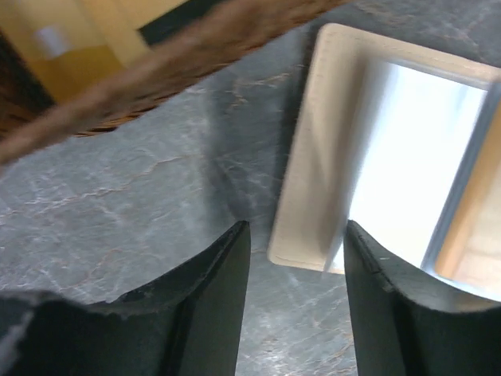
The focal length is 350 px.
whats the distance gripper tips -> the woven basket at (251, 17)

Approximately 0.102 m.

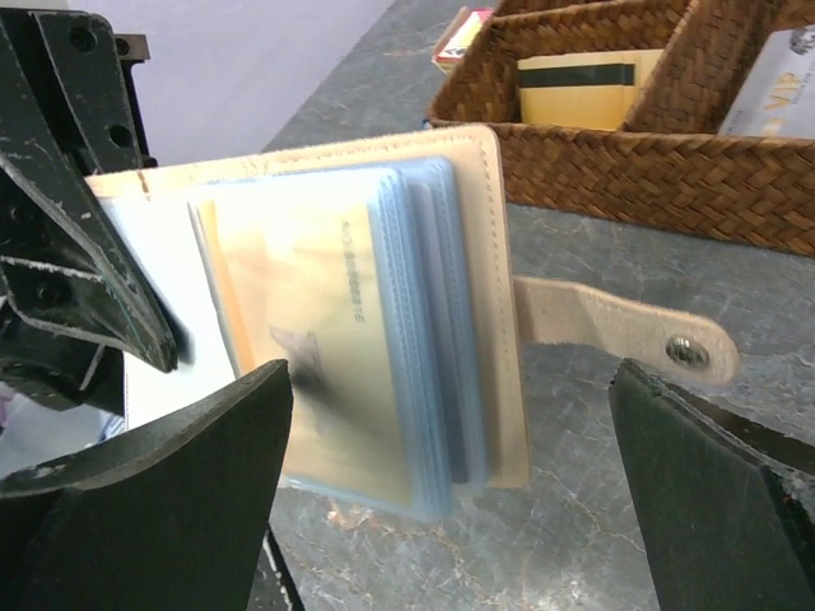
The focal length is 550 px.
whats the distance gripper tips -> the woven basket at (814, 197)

Approximately 0.179 m.

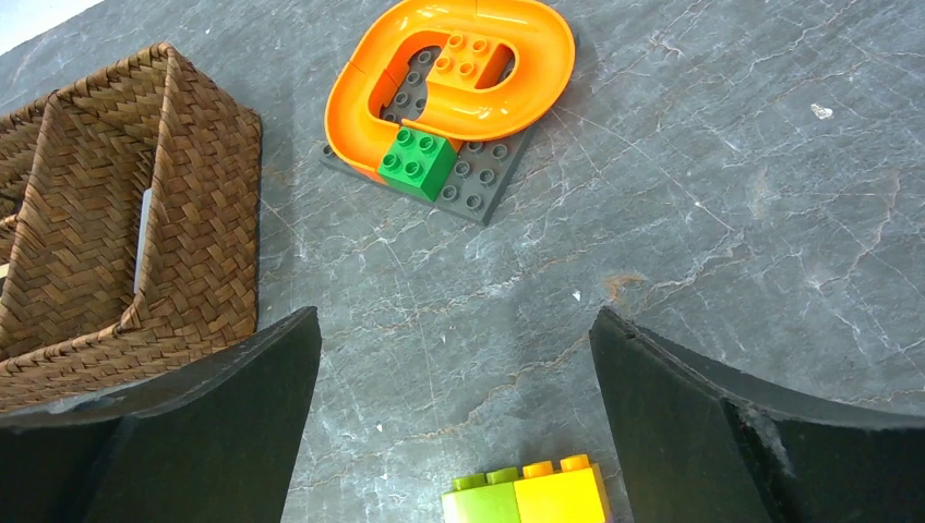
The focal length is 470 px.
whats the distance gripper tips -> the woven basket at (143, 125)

Approximately 0.338 m.

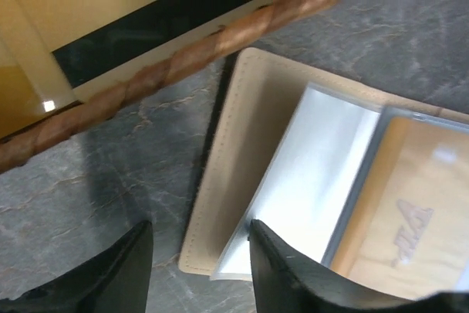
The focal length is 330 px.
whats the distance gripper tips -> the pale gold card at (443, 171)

Approximately 0.109 m.

